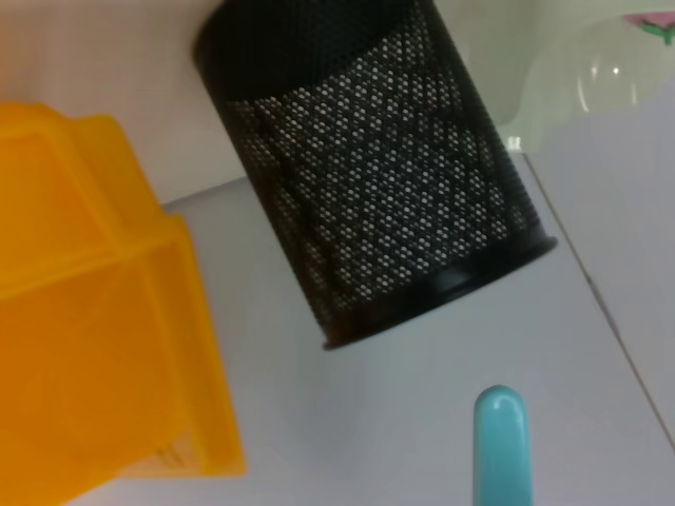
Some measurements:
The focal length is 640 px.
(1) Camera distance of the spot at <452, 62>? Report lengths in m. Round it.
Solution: 0.20 m
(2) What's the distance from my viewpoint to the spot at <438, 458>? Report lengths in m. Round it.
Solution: 0.40 m
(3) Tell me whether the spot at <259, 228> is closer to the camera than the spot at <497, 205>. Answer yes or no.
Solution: no
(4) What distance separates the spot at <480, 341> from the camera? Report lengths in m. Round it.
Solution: 0.43 m
